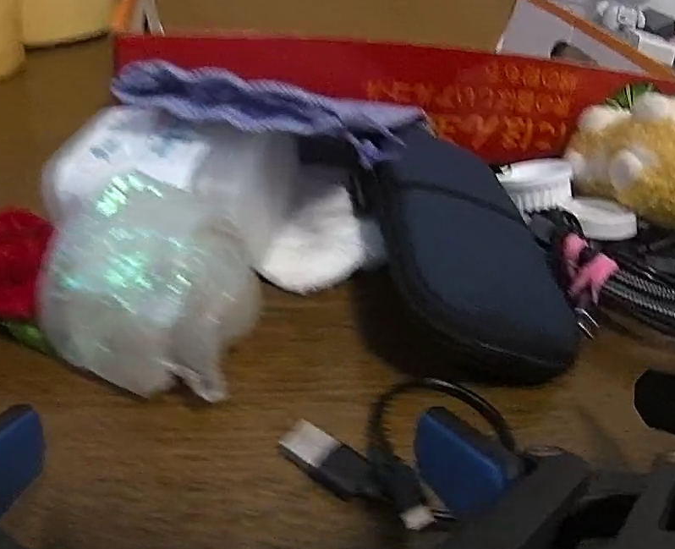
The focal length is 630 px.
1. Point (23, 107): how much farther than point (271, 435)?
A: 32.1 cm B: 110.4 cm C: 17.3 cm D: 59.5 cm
C
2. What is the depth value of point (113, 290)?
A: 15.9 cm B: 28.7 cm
A
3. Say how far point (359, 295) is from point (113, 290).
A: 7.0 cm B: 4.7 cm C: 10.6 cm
C
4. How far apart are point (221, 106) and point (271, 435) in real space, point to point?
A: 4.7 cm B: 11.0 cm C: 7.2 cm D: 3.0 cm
B
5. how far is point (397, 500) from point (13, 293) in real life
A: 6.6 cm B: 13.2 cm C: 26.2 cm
B
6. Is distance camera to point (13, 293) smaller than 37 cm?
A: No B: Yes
B
